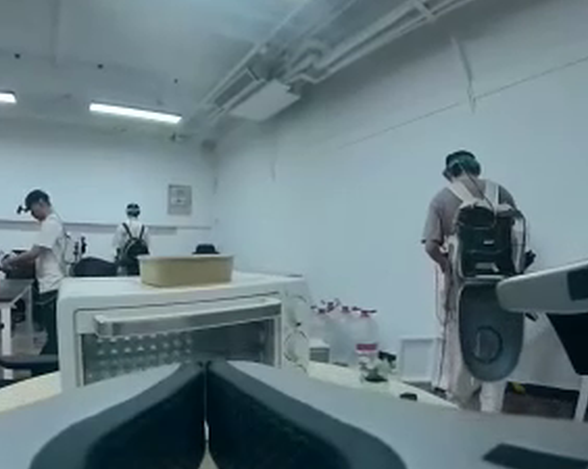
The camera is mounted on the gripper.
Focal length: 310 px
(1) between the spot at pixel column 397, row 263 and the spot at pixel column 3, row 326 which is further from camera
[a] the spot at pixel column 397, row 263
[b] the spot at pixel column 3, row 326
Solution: [a] the spot at pixel column 397, row 263
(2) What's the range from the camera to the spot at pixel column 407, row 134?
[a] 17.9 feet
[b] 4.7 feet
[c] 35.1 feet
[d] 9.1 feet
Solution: [d] 9.1 feet
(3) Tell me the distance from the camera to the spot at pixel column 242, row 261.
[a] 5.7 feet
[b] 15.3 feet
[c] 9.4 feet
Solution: [b] 15.3 feet
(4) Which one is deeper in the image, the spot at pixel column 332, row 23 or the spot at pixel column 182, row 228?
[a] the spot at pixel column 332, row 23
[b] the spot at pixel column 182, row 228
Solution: [b] the spot at pixel column 182, row 228
